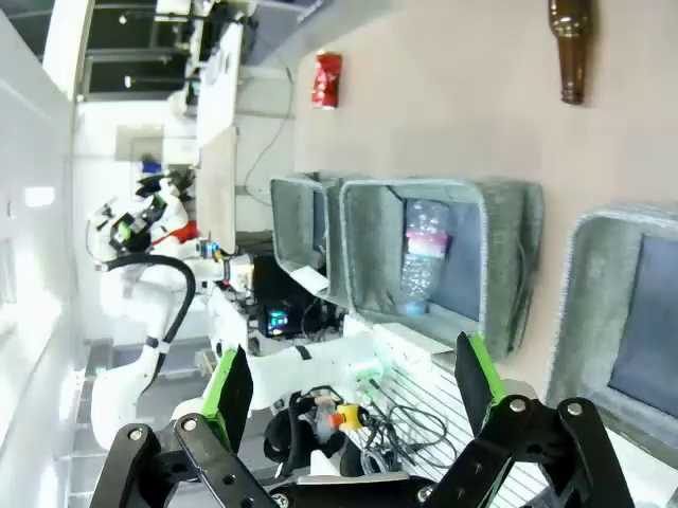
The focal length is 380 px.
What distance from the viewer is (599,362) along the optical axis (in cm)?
33.2

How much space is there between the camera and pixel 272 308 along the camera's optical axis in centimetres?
230.6

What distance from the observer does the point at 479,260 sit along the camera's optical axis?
1.629 ft

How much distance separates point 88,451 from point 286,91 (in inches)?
148.39

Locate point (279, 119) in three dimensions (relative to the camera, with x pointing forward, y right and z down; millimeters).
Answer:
(2390, -391, -928)

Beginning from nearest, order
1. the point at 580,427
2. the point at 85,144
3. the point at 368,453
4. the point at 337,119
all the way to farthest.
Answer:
1. the point at 580,427
2. the point at 337,119
3. the point at 368,453
4. the point at 85,144

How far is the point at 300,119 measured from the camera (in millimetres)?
988

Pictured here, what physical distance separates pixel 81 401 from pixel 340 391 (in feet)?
13.54

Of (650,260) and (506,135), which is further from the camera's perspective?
(506,135)

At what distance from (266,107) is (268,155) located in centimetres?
31.5

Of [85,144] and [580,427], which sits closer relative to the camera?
[580,427]

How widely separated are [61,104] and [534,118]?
203.23 inches

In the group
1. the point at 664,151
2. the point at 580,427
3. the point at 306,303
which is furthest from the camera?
the point at 306,303

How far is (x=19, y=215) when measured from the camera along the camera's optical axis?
2.65 meters

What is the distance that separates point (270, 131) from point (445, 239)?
2.10 metres

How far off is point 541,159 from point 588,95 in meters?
0.10

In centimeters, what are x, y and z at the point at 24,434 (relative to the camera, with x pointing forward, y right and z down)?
(216.5, -257.5, 142.0)

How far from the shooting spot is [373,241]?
636 mm

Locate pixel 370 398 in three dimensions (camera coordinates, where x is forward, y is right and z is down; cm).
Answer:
(93.4, 7.8, 34.6)

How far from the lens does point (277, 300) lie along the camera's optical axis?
2203mm

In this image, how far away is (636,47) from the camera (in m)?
0.26

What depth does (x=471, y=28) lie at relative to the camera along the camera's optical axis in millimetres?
457

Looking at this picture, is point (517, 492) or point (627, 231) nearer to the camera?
point (627, 231)
